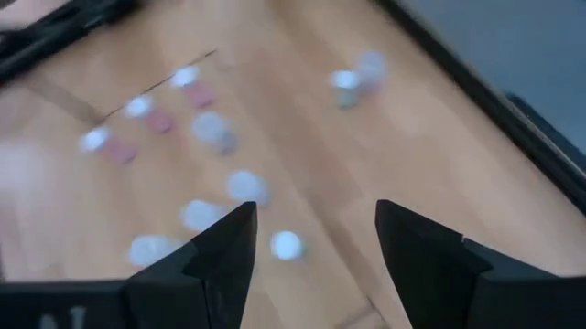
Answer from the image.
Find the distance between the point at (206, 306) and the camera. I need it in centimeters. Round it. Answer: 6 centimeters
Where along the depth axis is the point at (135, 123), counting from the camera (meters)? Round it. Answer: 0.43 meters
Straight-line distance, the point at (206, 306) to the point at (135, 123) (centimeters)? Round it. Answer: 44 centimeters
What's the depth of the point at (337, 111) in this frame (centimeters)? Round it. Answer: 43 centimeters
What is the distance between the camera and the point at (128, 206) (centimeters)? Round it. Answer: 44 centimeters
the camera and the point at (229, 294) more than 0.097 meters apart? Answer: no
